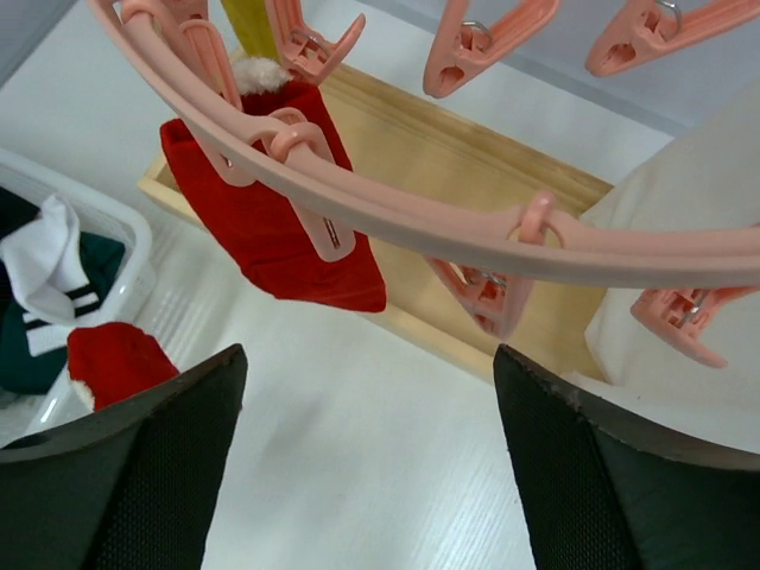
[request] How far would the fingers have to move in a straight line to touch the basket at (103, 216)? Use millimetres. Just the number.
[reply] 404
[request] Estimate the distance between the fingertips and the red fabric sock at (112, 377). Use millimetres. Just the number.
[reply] 178
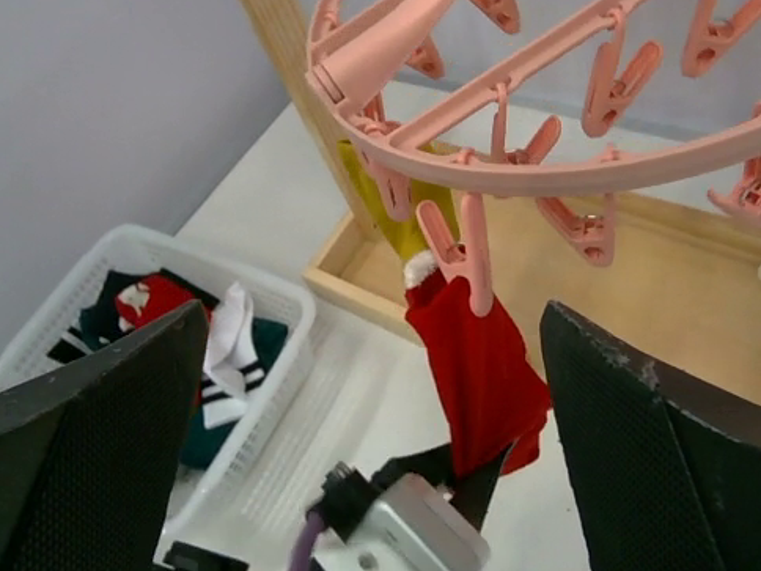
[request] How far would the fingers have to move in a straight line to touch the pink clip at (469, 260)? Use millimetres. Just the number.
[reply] 134
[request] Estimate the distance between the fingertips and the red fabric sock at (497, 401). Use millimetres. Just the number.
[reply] 195
